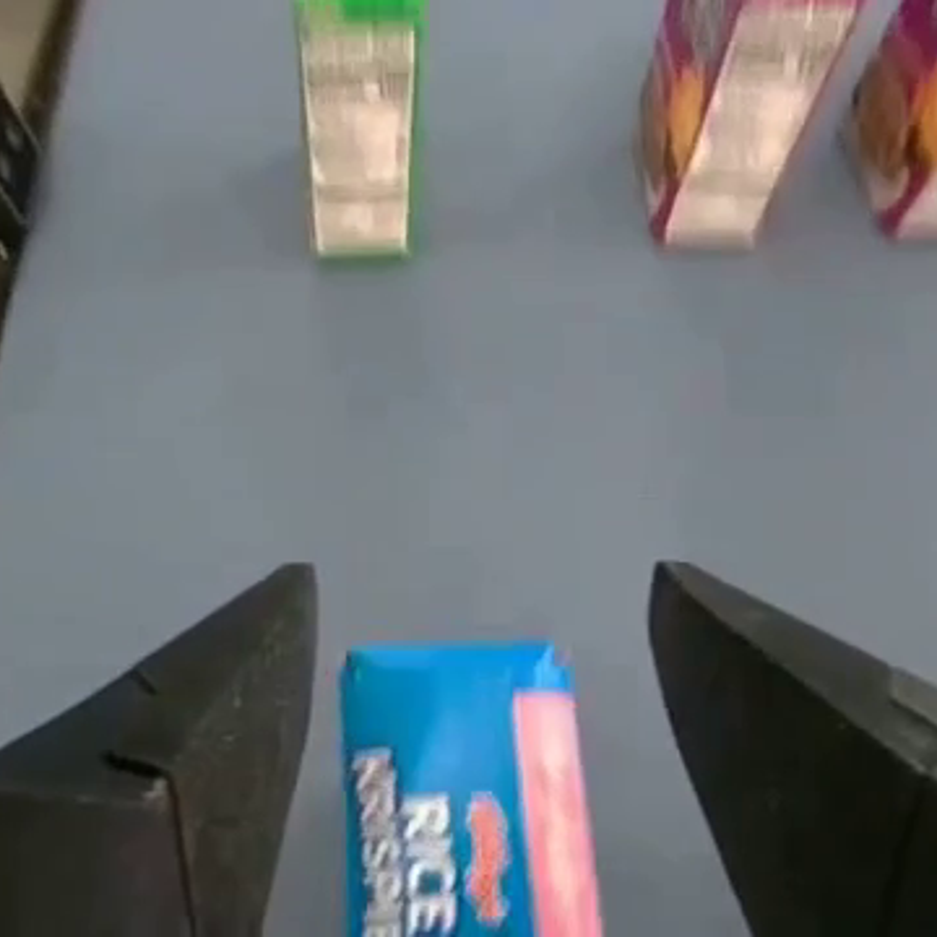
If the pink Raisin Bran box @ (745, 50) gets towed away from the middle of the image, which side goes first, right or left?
Right
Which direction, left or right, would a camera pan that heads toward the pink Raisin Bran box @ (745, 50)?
Right
